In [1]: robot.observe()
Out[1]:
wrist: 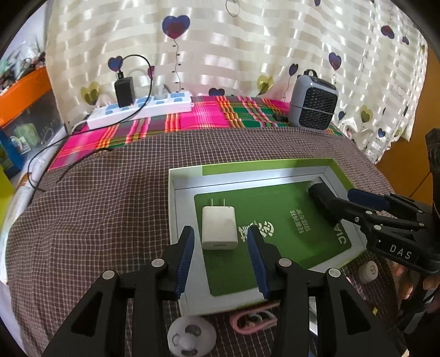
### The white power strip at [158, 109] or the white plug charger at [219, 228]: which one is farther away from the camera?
The white power strip

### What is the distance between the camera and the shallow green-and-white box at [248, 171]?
Approximately 0.204 m

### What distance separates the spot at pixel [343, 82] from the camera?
Approximately 0.383 m

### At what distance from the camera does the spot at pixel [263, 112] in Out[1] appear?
Approximately 0.382 m

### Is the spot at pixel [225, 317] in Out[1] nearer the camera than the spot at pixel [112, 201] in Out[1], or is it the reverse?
The spot at pixel [225, 317] in Out[1]

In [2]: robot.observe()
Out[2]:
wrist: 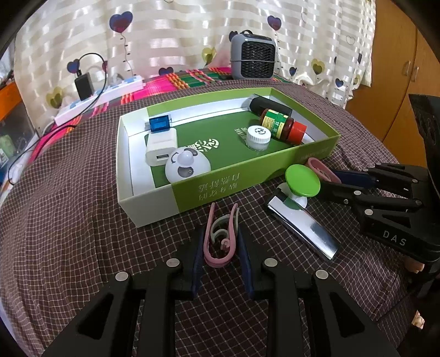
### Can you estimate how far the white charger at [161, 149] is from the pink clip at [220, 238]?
Approximately 0.097 m

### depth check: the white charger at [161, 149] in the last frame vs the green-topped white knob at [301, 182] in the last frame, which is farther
The white charger

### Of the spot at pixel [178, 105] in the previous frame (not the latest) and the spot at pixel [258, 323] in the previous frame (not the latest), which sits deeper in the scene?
The spot at pixel [178, 105] in the previous frame (not the latest)

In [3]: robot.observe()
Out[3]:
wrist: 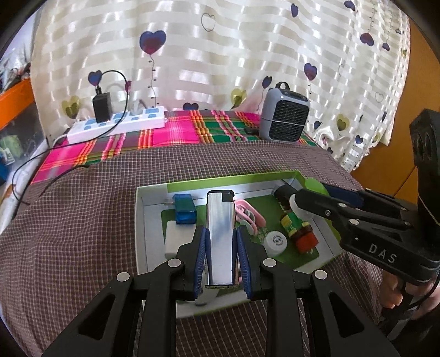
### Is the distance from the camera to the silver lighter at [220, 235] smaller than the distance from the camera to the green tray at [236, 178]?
Yes

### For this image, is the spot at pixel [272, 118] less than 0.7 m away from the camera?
Yes

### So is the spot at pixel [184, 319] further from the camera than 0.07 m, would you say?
Yes

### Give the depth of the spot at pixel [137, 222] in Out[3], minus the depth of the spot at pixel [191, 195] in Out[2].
0.038 m

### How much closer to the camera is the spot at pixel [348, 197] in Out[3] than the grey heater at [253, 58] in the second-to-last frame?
0.172 m

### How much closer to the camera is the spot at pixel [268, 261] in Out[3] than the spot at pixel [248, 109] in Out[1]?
0.308 m

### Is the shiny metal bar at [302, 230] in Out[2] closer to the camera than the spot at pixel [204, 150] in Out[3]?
Yes

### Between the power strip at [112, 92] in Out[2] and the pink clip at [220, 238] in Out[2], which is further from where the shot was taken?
The power strip

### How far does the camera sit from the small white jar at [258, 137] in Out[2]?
Approximately 0.168 m

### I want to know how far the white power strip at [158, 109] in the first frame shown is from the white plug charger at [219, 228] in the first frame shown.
Approximately 0.298 m

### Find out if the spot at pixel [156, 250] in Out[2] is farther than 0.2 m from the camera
No

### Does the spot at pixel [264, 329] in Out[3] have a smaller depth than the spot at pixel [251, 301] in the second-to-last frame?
No

